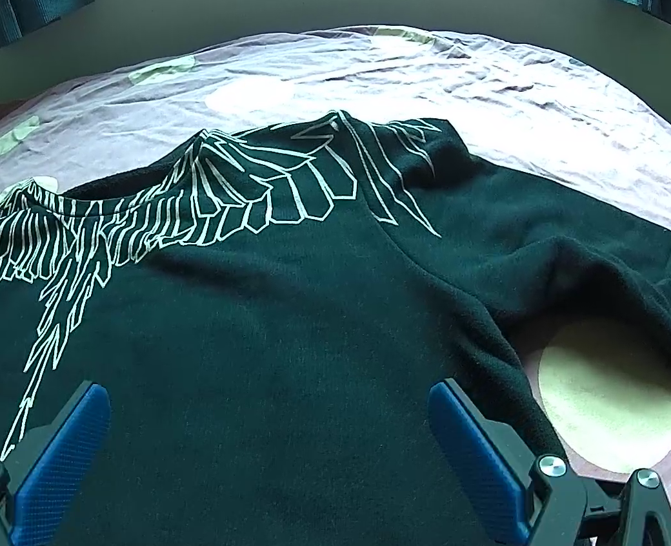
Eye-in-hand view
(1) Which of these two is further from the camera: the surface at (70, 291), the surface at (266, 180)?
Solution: The surface at (266, 180), by depth.
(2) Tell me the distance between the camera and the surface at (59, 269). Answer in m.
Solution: Looks like 0.214 meters.
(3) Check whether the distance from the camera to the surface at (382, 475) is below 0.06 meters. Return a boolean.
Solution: False
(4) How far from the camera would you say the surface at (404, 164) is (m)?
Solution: About 0.280 meters from the camera.
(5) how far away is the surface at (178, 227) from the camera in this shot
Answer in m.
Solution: Approximately 0.236 meters.
